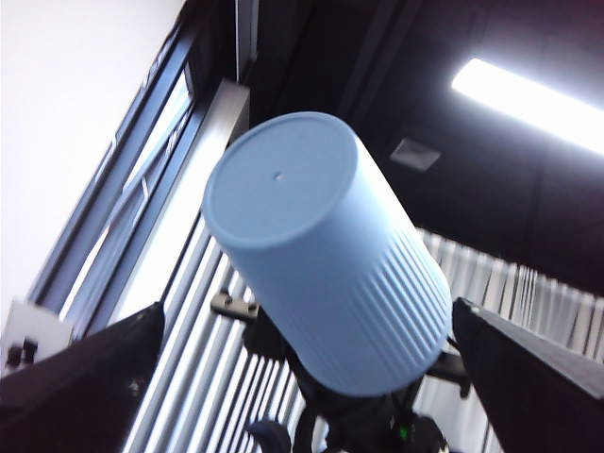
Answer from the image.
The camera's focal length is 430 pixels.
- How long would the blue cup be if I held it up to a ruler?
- Judging from the image, the blue cup is about 13.8 cm long.
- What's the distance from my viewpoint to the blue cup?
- Judging by eye, the blue cup is 16.4 cm from the camera.
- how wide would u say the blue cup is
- The real-world width of the blue cup is close to 7.5 cm.
